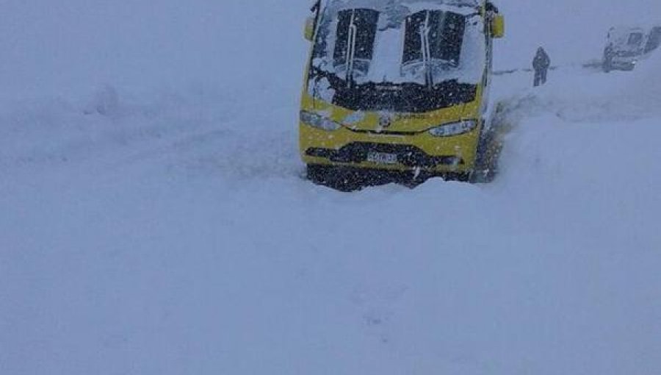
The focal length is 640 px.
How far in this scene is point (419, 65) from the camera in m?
7.34

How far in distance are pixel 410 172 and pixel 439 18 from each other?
73.3 inches

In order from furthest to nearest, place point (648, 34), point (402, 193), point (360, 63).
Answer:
point (648, 34)
point (360, 63)
point (402, 193)

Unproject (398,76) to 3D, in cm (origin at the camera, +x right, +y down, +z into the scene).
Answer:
(78, -128, 729)

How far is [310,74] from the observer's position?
24.4ft

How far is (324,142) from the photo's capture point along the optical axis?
724cm

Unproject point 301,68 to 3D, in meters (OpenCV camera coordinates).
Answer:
(-0.92, -3.79, 20.17)

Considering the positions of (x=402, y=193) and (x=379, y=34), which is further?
(x=379, y=34)

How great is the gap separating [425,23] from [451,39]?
1.20ft

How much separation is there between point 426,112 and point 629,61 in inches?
831

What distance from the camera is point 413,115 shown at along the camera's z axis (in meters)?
7.03

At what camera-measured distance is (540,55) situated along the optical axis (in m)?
18.2

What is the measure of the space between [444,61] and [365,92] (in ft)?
3.40

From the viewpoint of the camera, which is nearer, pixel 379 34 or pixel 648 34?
pixel 379 34

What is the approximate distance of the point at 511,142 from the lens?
7980 millimetres

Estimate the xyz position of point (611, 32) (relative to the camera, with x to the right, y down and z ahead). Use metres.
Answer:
(11.92, -6.56, 26.94)

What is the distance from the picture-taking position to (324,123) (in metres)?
7.18

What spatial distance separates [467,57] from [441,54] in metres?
0.31

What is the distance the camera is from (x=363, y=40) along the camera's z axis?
7.58 meters

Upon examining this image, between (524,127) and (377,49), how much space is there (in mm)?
2347

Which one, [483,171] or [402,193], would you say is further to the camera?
[483,171]

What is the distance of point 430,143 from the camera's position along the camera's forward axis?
7.07 metres

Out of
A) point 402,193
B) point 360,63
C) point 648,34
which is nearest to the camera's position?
point 402,193
